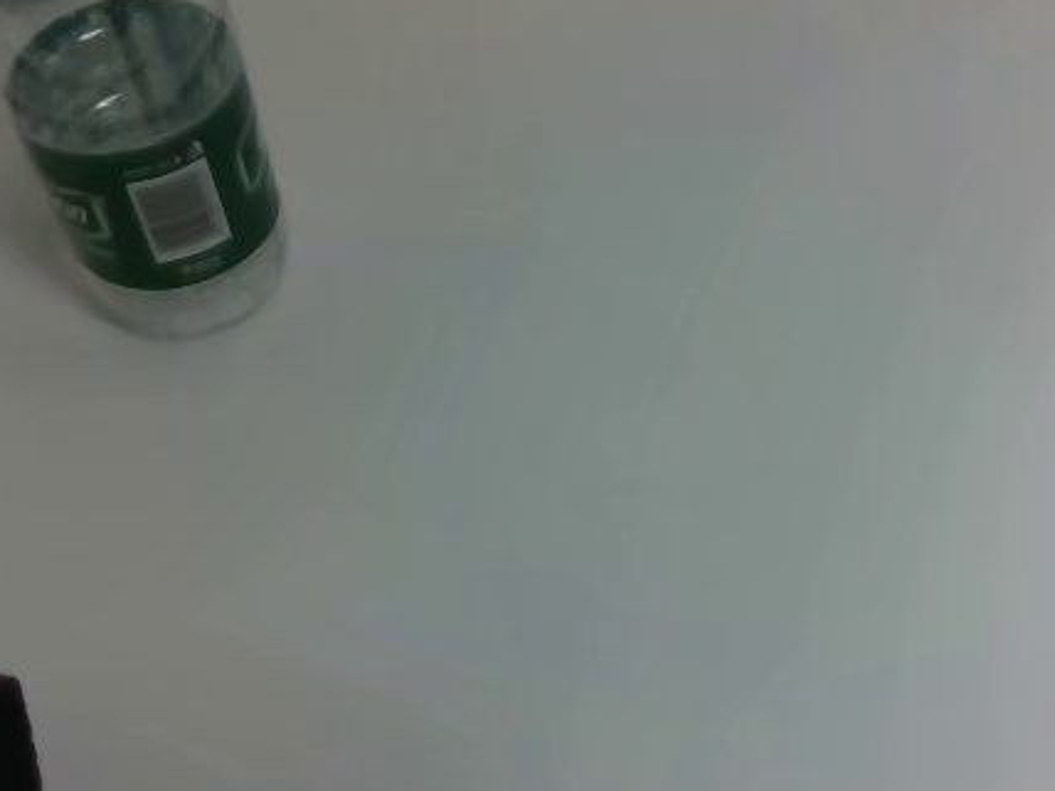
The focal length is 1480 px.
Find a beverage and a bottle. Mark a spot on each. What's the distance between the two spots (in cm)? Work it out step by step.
Beverage: at (156, 299), depth ≈ 38.9 cm
Bottle: at (141, 139), depth ≈ 34.5 cm
Difference in the image plane ≈ 3.5 cm
Depth difference = 38.9 - 34.5 = 4.4 cm
Total distance = √(difference in the image plane² + depth difference²) = √(3.5² + 4.4²) = 5.6 cm
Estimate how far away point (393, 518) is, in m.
0.38
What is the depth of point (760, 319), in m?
0.41
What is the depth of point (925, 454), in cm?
38.7
